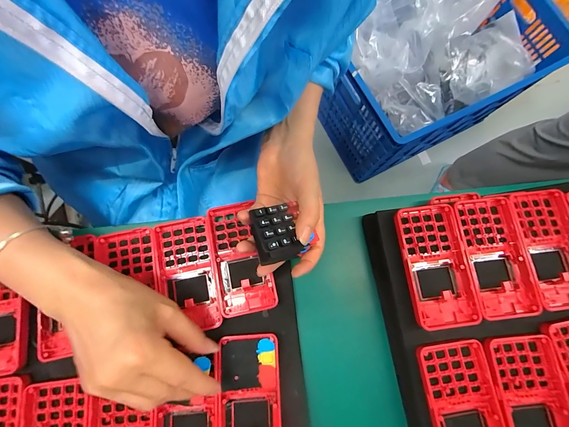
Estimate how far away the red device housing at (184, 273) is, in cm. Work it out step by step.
Edges: (189, 218), (203, 330)
Real size ≈ 12.5 cm
Size in the image = √((203 − 189)² + (330 − 218)²) = 113 px
Focal length ≈ 270 px
Distance from the camera = focal length × real size / size in the image = 270 × 12.5 / 113 = 29.9 cm
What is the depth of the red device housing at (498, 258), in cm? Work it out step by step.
Edges: (478, 198), (514, 318)
Real size ≈ 13.2 cm
Size in the image = √((514 − 478)² + (318 − 198)²) = 125 px
Distance from the camera = focal length × real size / size in the image = 270 × 13.2 / 125 = 28.5 cm
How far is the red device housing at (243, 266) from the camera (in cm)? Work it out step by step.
Edges: (232, 204), (253, 313)
Real size ≈ 12.5 cm
Size in the image = √((253 − 232)² + (313 − 204)²) = 111 px
Distance from the camera = focal length × real size / size in the image = 270 × 12.5 / 111 = 30.4 cm
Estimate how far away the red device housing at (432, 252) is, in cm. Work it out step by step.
Edges: (422, 205), (452, 328)
Real size ≈ 13.1 cm
Size in the image = √((452 − 422)² + (328 − 205)²) = 127 px
Distance from the camera = focal length × real size / size in the image = 270 × 13.1 / 127 = 27.9 cm
